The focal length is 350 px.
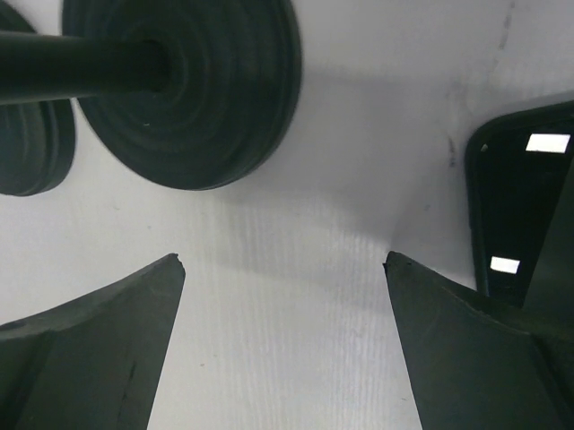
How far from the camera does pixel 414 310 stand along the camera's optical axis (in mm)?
116

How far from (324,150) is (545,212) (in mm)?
85

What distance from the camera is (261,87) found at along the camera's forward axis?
0.13 m

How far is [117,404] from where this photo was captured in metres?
0.09

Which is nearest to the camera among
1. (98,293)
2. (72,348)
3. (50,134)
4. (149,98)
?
(72,348)

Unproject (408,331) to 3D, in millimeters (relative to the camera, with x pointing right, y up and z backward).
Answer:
(42, -39, -123)

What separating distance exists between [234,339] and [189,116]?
0.447ft

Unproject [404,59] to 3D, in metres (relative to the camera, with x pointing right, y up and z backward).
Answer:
(0.043, 0.059, -0.127)

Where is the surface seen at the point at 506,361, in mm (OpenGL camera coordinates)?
(43, -28, -68)

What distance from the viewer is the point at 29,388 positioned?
0.202ft

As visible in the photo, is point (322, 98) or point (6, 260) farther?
point (6, 260)

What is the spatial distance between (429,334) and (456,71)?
0.09 m

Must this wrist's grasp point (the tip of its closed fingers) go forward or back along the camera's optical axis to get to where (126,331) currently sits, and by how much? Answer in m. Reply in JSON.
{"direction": "back", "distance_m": 0.053}

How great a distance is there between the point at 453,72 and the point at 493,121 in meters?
0.02

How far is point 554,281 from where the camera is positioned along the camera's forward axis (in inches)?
5.04

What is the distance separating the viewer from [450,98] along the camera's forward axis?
127 mm

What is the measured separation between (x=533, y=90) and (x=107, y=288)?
0.15 m

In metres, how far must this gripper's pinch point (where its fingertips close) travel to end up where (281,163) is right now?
0.04

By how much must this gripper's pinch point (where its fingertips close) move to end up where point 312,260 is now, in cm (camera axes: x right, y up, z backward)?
(1.4, -0.3, -2.5)

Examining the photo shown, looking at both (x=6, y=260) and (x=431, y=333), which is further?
(x=6, y=260)

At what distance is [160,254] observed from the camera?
21.0cm

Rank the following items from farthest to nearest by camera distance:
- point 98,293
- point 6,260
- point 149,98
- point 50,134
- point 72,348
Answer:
point 6,260
point 50,134
point 149,98
point 98,293
point 72,348

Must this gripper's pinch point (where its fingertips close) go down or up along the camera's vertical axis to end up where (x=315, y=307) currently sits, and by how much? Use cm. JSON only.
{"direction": "down", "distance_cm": 2.9}

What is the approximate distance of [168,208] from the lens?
19.4cm

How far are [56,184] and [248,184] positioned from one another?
0.13 meters

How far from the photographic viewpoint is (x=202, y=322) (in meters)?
0.22

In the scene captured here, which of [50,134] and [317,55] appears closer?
[317,55]
